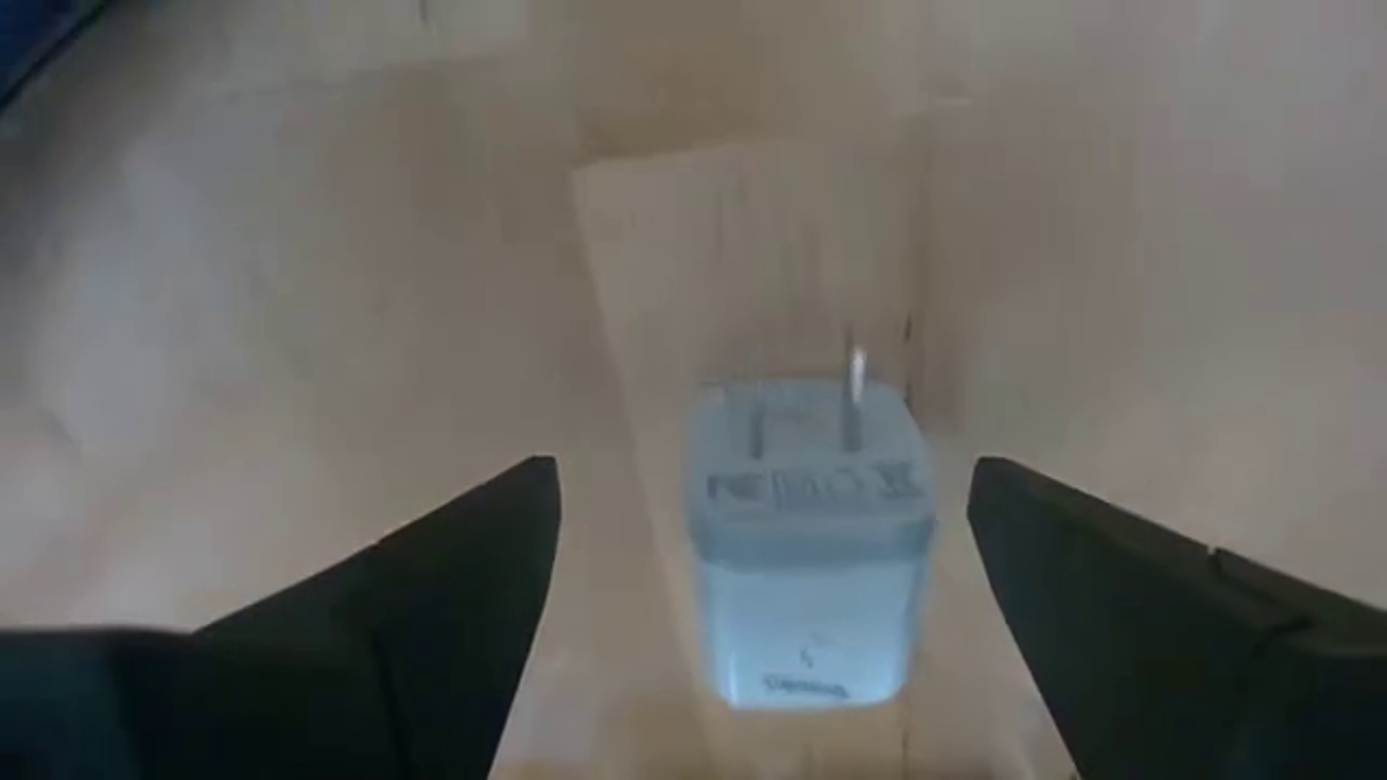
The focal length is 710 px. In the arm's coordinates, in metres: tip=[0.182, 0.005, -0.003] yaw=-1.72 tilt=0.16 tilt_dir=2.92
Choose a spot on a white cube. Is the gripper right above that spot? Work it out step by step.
White cube: at (807, 568)
Spot straight below the gripper: (760, 507)
Offset right in the picture ≈ 0.006 m
Offset up in the picture ≈ 0.000 m
Picture right, in the arm's axes = (cos(yaw), sin(yaw)) = (cos(-1.72), sin(-1.72)) = (-0.149, -0.989)
Picture up, in the arm's axes = (-sin(yaw), cos(yaw)) = (0.989, -0.149)
Move = offset right · picture right + offset up · picture up = 0.006 · (-0.149, -0.989) + 0.000 · (0.989, -0.149) = (-0.001, -0.006) m
New position = tip + move = (0.182, 0.005) + (-0.001, -0.006) = (0.181, -0.001) m
Length of the move = √((-0.001)² + (-0.006)²) = 0.006 m
Lined up (within 0.02 m)? 0.006 < 0.02, so yes
